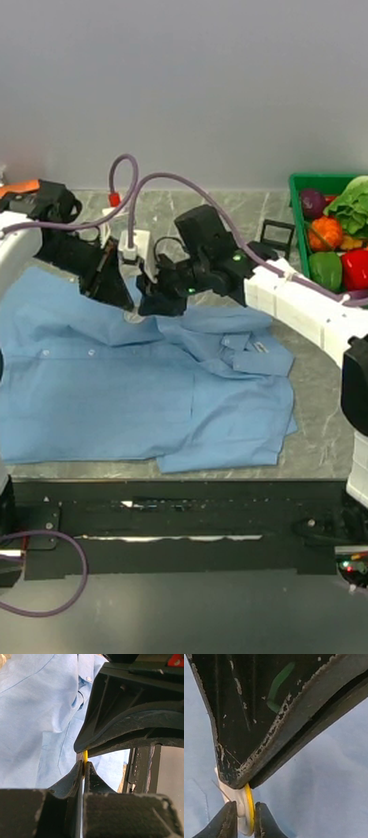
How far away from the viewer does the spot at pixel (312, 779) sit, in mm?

238

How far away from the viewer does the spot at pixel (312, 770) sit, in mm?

243

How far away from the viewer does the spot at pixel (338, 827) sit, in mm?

258

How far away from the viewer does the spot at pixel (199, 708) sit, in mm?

314

